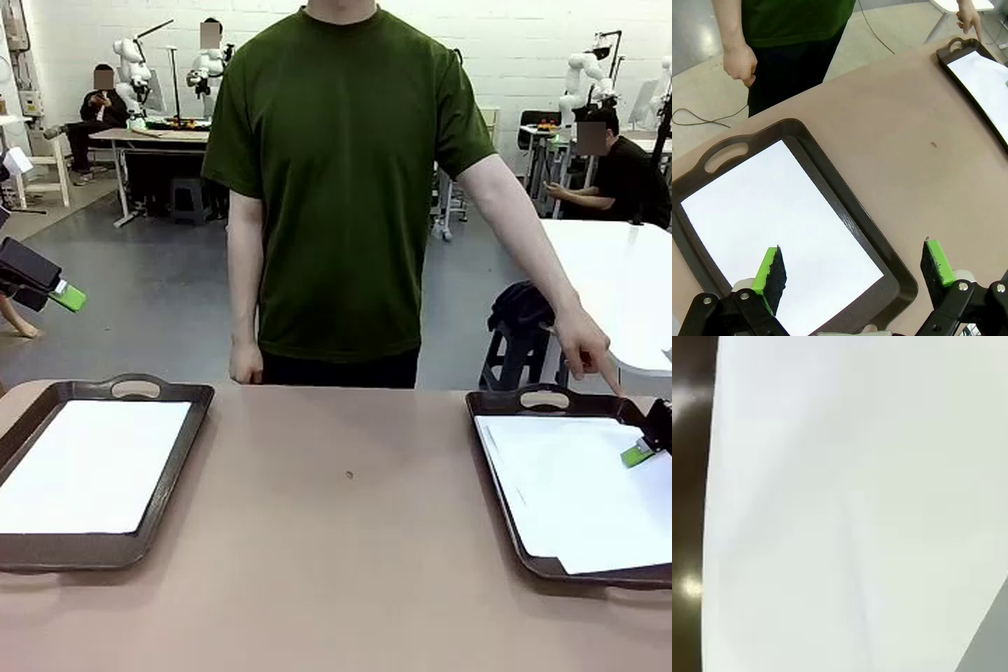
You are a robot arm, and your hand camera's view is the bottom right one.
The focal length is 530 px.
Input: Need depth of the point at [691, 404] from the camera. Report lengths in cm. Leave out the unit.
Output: 28.3
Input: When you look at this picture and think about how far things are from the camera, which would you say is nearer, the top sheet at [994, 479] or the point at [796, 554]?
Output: top sheet at [994, 479]
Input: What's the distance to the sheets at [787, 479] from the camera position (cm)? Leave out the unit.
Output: 23.9
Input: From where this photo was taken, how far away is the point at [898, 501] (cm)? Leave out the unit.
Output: 18.8
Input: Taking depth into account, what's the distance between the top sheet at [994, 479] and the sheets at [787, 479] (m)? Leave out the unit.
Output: 0.106
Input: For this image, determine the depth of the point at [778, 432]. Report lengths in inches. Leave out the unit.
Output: 9.5
